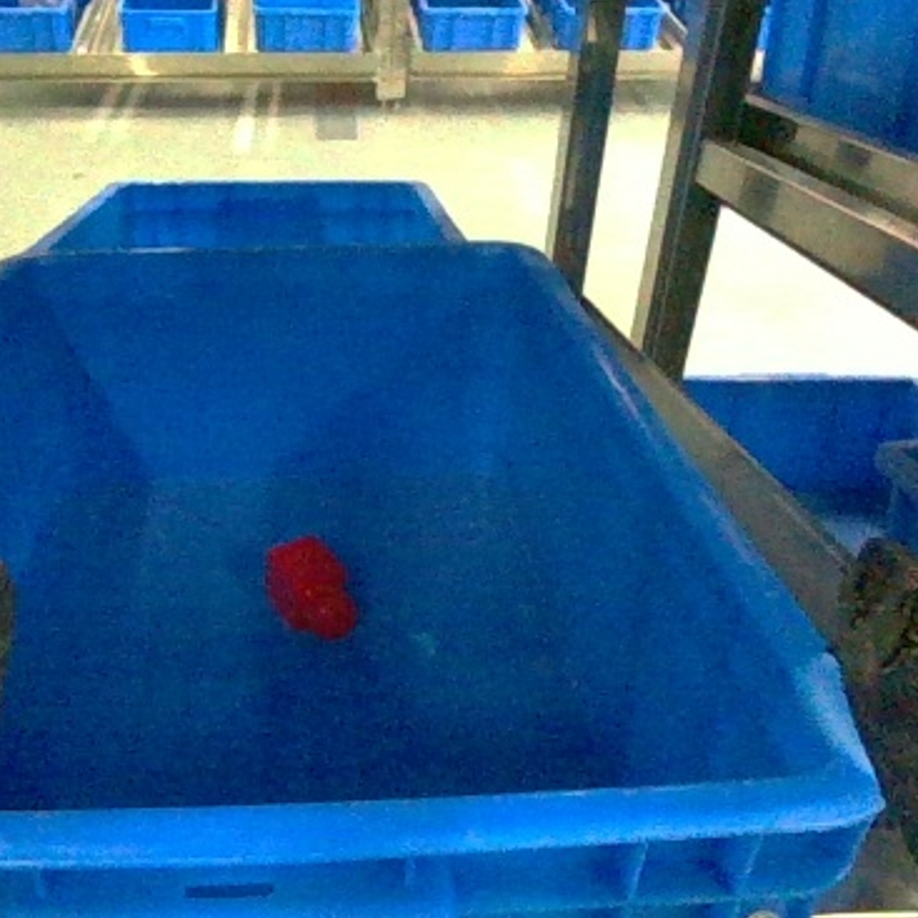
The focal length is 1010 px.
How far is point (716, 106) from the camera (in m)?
0.93
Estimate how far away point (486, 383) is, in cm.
64.5
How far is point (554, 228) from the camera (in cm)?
104.3
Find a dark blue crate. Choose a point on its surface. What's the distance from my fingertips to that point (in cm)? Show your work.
Where the fingertips would meet: at (418, 600), depth ≈ 10.1 cm
Dark blue crate: at (178, 211), depth ≈ 103.8 cm
Forward = object depth − fingertip depth = 103.8 − 10.1 = 93.7 cm
Right of the fingertips ≈ -16.4 cm
Down from the fingertips ≈ -19.0 cm
Straight-line distance = √(forward² + right² + down²) = √(93.7² + (-16.4)² + (-19.0)²) = 97.0 cm
